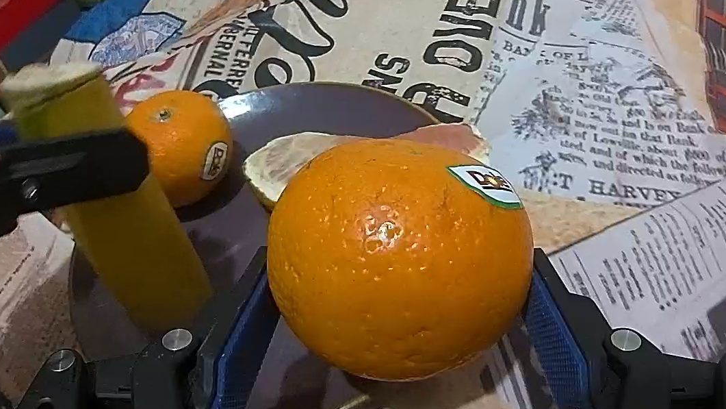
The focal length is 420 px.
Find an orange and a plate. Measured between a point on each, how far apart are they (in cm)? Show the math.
Orange: pixel (400, 255), depth ~ 7.9 cm
Plate: pixel (297, 392), depth ~ 12.1 cm
Gap across the image ~ 6.8 cm
Depth gap = 12.1 - 7.9 = 4.2 cm
Straight-line distance = sqrt(gap across the image**2 + depth gap**2) = sqrt(6.8**2 + 4.2**2) = 8.0 cm
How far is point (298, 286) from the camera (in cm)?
8.5
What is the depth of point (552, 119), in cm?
22.2
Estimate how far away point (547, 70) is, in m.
0.264
